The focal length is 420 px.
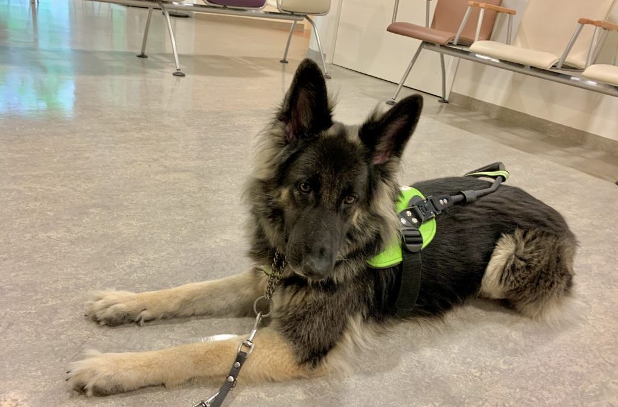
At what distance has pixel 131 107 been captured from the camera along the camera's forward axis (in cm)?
405

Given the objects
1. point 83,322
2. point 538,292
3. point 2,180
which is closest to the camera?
point 83,322

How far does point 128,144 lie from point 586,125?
17.5ft

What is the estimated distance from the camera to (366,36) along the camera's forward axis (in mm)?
7535

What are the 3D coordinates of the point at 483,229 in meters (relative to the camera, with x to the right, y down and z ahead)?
(0.80, 0.12, 1.94)

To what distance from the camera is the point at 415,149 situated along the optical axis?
13.7 ft

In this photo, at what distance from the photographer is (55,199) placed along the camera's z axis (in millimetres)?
2373

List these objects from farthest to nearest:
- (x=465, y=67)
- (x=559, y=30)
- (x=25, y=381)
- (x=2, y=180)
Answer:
(x=465, y=67) → (x=559, y=30) → (x=2, y=180) → (x=25, y=381)

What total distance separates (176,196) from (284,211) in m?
1.31

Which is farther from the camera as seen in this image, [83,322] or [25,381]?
[83,322]

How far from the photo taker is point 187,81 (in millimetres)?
5301

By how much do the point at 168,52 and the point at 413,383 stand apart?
21.5 feet

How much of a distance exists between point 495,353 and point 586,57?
173 inches

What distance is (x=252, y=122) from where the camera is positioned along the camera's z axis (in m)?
4.19

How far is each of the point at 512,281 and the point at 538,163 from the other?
2903mm

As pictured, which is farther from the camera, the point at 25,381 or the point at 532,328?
the point at 532,328

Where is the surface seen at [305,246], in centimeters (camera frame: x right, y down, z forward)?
(-1, 15, 143)

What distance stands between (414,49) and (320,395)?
6.46m

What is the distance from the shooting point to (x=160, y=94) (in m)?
4.58

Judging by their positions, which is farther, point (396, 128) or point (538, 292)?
point (538, 292)

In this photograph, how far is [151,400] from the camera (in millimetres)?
1386

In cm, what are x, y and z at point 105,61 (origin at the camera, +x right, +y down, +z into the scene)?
(-266, -186, 554)

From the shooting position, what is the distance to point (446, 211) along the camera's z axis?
1930 millimetres
